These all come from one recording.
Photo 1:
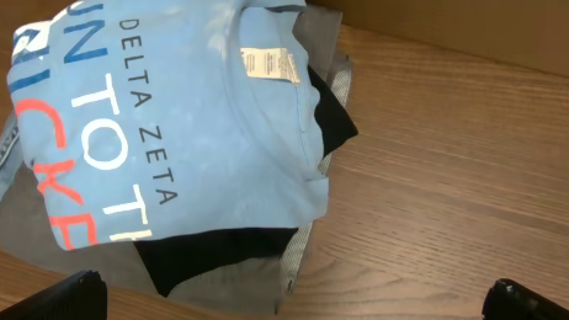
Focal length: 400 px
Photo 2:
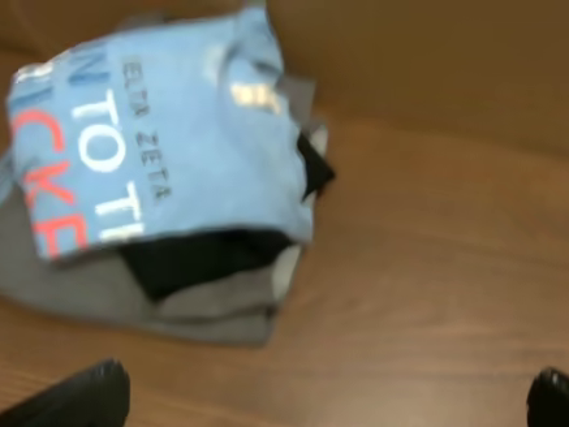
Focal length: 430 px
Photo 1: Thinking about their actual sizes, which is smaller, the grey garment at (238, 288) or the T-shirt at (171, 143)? grey garment
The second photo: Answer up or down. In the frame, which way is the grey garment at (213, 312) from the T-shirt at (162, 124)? down
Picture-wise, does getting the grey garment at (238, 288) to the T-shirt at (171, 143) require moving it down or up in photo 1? up
